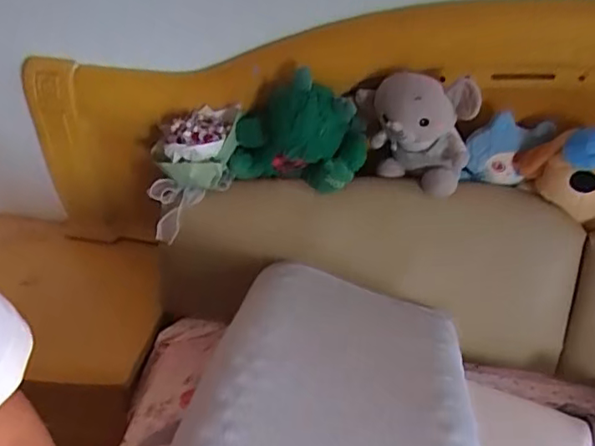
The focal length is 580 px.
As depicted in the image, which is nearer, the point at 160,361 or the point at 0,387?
the point at 0,387

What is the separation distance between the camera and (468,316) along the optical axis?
1.097 meters

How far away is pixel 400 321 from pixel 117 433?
614 millimetres

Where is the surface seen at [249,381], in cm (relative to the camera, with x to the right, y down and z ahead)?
(-5.9, 19.4, 70.7)

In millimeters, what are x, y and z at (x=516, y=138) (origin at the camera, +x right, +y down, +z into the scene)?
(383, -148, 1009)

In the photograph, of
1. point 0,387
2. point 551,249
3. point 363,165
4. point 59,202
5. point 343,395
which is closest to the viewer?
point 0,387

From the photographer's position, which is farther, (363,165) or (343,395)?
(363,165)

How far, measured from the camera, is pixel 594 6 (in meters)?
0.864

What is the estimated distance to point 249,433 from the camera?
65.2cm

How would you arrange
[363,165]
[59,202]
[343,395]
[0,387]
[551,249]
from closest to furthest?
[0,387] < [343,395] < [551,249] < [363,165] < [59,202]

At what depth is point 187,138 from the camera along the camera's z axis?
1017 mm

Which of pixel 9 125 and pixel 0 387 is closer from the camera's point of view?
pixel 0 387

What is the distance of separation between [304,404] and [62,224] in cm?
84.9

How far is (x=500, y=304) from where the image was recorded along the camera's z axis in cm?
107.1

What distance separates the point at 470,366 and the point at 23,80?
1.017 m

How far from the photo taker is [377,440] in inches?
26.08

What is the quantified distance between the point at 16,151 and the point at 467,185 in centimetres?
92.2

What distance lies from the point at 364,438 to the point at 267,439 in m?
0.112

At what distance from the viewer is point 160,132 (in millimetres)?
1079

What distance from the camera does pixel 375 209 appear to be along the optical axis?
39.40 inches

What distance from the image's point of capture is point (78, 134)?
115.0 centimetres

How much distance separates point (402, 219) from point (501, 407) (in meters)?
0.340

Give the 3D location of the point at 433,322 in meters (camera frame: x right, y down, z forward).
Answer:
(0.224, 0.164, 0.951)
